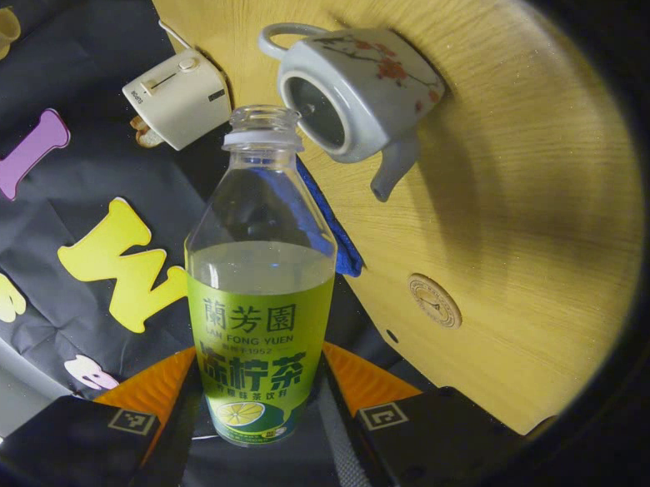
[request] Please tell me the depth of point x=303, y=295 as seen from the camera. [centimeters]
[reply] 9.2
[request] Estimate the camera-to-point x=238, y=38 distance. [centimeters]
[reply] 20.8
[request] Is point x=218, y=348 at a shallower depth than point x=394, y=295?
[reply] Yes.
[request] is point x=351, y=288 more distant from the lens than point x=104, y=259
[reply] Yes.
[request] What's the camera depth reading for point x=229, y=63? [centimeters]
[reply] 28.0
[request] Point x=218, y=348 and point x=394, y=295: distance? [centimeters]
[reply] 42.5
